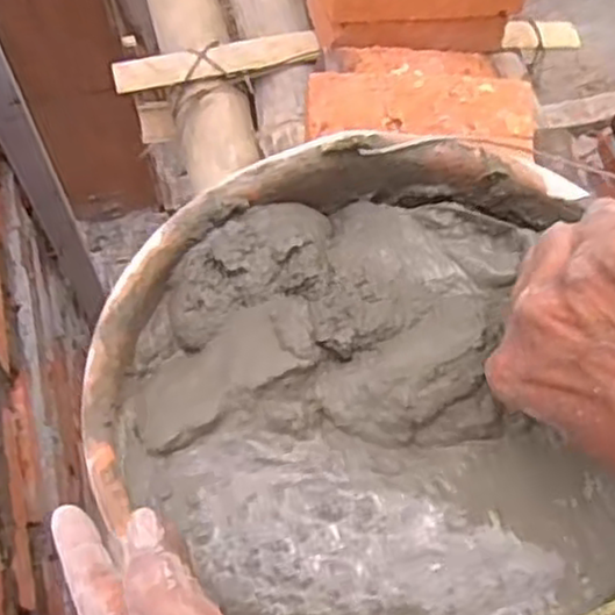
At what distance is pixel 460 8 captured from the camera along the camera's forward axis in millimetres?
662

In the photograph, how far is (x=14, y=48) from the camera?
86.48 inches

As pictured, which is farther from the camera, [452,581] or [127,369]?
[127,369]

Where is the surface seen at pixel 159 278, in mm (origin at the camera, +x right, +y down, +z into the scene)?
(-73, -15, 435)

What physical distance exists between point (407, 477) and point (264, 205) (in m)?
0.160

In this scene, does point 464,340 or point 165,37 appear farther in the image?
point 165,37

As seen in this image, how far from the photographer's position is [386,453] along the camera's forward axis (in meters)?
0.379

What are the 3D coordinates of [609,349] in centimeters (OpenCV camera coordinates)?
(10.6, 1.5, 29.9)

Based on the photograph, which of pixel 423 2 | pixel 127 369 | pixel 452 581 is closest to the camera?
pixel 452 581

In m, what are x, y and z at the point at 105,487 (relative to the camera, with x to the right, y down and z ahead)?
(-0.089, 0.079, 0.390)

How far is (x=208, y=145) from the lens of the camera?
68.1 centimetres

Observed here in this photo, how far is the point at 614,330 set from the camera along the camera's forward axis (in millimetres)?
298

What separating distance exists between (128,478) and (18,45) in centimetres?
205.5

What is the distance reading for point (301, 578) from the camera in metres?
0.358

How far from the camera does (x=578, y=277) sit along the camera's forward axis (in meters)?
0.306

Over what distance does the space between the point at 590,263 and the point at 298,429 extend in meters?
0.146

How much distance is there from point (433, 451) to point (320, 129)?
0.925 feet

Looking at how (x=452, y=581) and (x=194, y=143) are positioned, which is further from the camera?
(x=194, y=143)

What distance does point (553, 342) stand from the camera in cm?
31.2

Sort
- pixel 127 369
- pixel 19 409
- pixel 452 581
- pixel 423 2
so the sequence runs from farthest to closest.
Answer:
pixel 19 409, pixel 423 2, pixel 127 369, pixel 452 581

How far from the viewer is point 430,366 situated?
377mm

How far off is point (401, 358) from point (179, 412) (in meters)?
0.100

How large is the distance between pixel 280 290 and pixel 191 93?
328 mm
